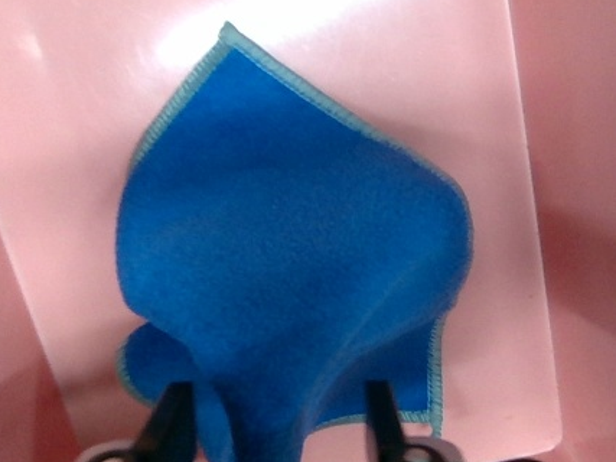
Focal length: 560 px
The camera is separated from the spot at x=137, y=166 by 21.5 cm.
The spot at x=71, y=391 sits 24.9 cm from the camera.
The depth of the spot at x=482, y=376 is 25.8 cm.
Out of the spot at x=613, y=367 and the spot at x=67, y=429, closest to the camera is the spot at x=613, y=367.
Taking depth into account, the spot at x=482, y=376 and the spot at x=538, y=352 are 2.8 cm apart.
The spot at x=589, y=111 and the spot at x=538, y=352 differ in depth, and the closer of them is the spot at x=589, y=111.
